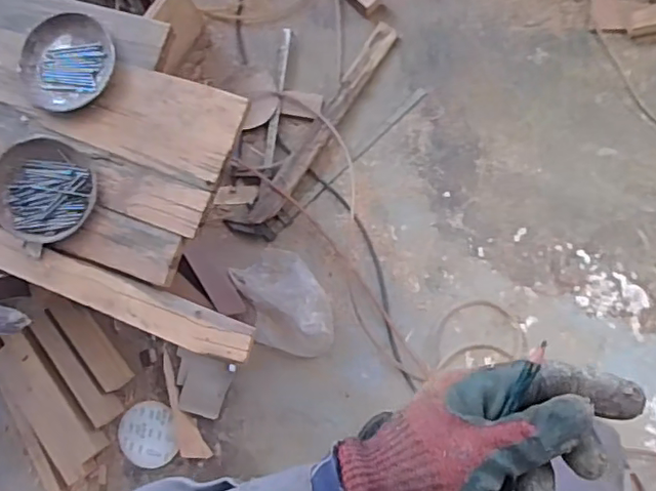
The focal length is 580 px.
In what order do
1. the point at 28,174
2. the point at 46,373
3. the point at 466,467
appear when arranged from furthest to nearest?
the point at 46,373 > the point at 28,174 > the point at 466,467

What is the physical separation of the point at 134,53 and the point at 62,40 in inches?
6.05

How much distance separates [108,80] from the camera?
1.097 m

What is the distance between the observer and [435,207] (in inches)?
58.06

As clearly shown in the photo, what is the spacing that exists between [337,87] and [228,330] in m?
0.747

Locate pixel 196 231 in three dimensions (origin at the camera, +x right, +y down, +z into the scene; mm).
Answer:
(-252, -25, 1075)

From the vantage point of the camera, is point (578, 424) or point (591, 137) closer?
point (578, 424)

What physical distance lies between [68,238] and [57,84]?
0.296m

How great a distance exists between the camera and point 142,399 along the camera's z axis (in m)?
1.477

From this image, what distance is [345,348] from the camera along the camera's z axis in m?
1.447

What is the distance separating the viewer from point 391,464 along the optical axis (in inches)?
11.97

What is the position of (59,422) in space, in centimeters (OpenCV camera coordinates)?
(-68.2, 44.9, 140.6)

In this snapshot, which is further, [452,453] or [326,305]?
[326,305]

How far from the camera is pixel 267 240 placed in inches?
58.72

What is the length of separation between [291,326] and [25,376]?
69.3 centimetres

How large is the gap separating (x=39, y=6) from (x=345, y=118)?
744 mm

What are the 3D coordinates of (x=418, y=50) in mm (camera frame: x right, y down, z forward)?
(222, -493, 1521)

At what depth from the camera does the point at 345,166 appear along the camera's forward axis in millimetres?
1478

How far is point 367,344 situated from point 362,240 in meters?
0.261

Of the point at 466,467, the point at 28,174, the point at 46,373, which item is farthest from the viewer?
the point at 46,373

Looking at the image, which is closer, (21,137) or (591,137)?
(21,137)

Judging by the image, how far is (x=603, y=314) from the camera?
1.419m

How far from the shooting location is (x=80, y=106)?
1.091 m
